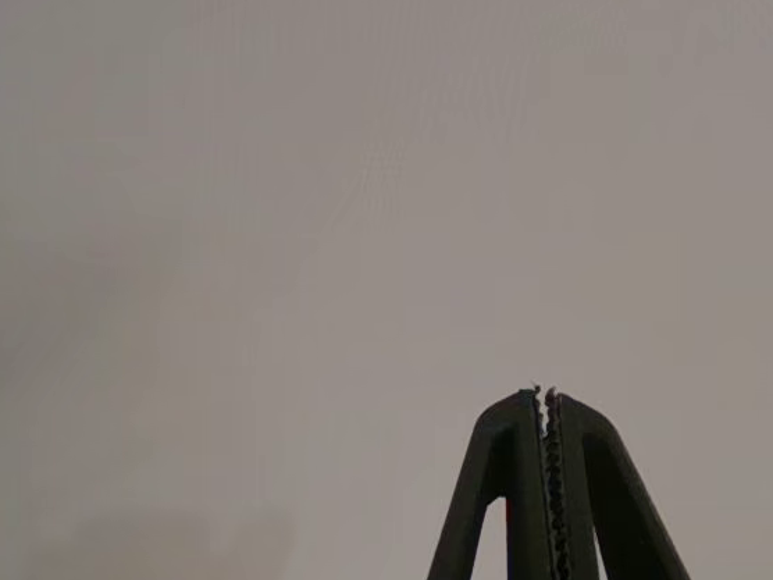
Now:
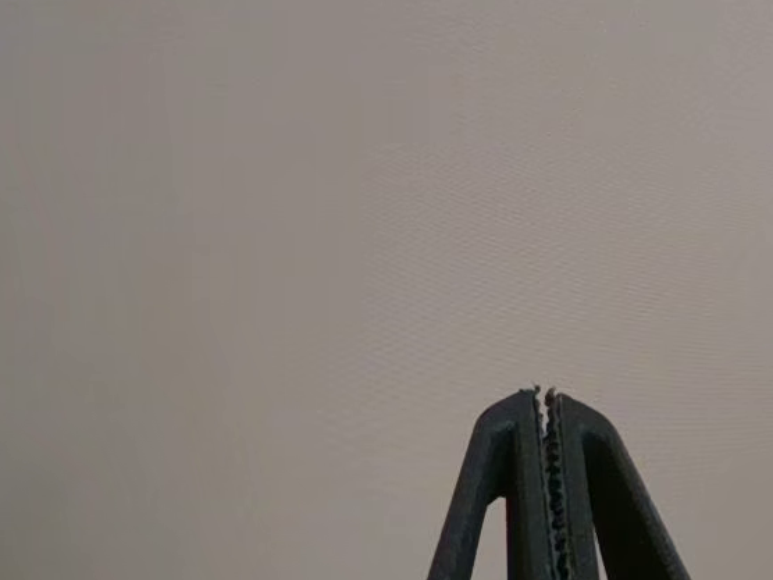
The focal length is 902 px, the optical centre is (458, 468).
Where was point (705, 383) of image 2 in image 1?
out of view
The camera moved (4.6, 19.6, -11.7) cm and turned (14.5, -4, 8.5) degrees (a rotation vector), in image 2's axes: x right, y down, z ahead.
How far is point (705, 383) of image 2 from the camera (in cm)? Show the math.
Same point in image 1: out of view, so can't triangulate
Depth: about 49.9 cm
